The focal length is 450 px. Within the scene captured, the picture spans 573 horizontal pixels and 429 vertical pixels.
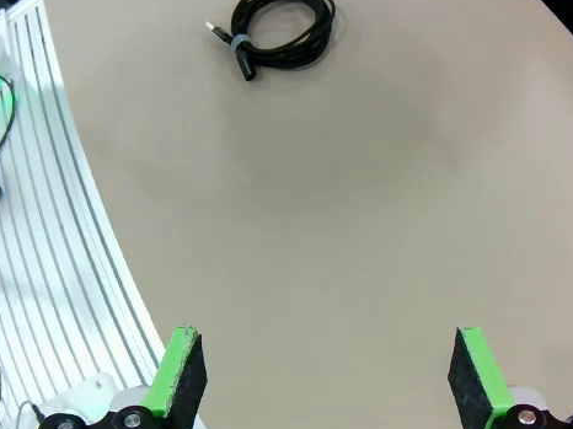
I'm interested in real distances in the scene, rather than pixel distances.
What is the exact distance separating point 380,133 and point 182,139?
0.21 m

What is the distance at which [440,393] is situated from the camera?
14.87 inches

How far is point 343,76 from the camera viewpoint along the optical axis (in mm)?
476

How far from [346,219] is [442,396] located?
0.19 metres

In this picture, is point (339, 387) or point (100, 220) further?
point (100, 220)

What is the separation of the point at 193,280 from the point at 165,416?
0.35 meters

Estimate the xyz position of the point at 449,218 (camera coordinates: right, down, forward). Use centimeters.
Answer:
(15.9, 0.3, 42.0)

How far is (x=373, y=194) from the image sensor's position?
43.6 centimetres

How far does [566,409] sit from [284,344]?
292mm

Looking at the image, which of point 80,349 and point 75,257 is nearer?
point 80,349

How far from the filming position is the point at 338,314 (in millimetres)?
411

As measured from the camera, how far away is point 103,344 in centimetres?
58.4

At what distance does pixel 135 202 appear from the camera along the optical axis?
0.47 meters

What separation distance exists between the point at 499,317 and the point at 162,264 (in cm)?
33.9

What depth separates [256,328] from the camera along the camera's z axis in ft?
1.37

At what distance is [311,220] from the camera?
43.8 cm

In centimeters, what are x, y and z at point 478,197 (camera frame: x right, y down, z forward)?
(19.2, -1.8, 42.1)

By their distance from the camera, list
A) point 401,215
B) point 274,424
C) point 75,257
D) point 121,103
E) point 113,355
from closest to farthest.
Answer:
point 274,424 < point 401,215 < point 121,103 < point 113,355 < point 75,257

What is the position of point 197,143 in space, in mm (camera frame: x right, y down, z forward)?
(-97, -78, 478)

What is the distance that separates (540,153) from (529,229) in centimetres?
8.8

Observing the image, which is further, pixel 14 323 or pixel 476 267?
pixel 14 323

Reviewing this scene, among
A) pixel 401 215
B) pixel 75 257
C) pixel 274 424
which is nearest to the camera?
pixel 274 424

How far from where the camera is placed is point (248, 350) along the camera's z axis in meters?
0.41
